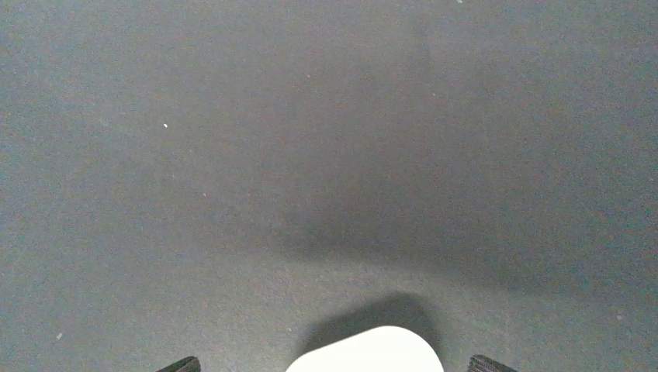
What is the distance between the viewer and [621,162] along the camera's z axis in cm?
14.6

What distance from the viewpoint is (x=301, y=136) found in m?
0.175

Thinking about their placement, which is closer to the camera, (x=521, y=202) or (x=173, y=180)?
(x=521, y=202)

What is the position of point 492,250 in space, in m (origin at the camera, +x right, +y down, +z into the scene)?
(0.073, 0.028, 0.147)

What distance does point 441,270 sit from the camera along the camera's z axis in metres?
0.149

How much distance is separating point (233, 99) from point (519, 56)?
15.0 centimetres

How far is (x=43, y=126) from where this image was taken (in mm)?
207

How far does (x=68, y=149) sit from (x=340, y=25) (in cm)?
17.6

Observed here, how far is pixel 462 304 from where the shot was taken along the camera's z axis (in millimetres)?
144

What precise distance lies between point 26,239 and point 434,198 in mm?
225

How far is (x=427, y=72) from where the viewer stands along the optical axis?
17.1 cm

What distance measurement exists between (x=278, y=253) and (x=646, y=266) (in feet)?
0.513

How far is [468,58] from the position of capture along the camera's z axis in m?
0.169

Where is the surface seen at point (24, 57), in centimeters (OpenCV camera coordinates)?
(-20.2, -8.7, 22.3)

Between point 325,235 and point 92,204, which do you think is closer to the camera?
point 325,235

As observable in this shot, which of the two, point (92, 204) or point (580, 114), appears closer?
point (580, 114)

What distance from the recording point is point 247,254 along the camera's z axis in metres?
0.166

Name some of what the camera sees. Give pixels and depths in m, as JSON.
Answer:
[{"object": "charging case", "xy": [368, 352], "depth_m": 0.142}]
